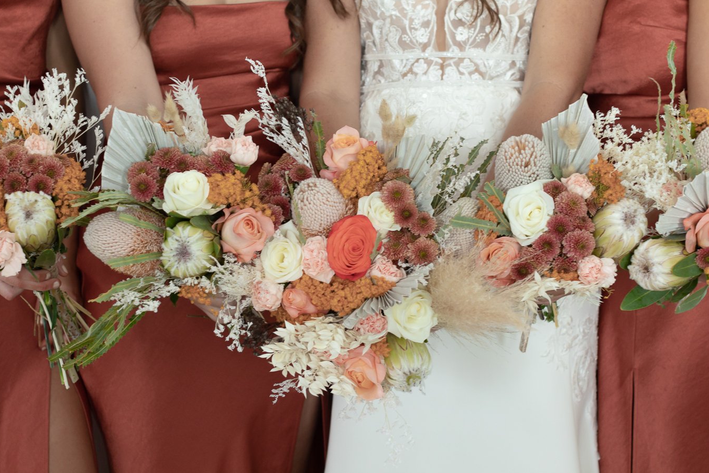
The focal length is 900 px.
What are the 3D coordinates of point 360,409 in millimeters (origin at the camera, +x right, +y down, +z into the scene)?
(15, 427, 2235)

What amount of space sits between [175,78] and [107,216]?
2.33 ft

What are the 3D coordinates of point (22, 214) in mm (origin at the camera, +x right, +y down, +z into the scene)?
(-707, -47, 1966)

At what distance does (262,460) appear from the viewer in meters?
2.57

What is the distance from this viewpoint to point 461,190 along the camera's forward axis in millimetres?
1915

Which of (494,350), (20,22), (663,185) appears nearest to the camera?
(663,185)

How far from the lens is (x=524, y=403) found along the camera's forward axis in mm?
2197

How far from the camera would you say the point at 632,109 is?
2.48 metres

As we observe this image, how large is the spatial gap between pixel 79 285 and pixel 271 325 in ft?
2.84

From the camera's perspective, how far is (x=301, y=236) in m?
1.86

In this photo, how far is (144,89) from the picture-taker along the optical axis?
8.19 ft

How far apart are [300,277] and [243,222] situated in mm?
167

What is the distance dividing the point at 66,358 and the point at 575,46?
62.5 inches

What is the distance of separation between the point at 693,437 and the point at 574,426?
0.39 meters

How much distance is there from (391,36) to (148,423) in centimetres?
124

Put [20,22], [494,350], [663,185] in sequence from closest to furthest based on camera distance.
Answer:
[663,185] < [494,350] < [20,22]

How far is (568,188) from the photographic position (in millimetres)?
1813

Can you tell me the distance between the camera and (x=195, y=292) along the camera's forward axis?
1.90 meters

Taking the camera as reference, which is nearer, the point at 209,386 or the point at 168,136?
the point at 168,136

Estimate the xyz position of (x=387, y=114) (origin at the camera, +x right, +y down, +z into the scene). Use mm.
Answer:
(66, -243, 1810)

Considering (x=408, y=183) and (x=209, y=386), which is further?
(x=209, y=386)

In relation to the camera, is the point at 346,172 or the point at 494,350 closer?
the point at 346,172

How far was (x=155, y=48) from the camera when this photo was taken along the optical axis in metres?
2.56
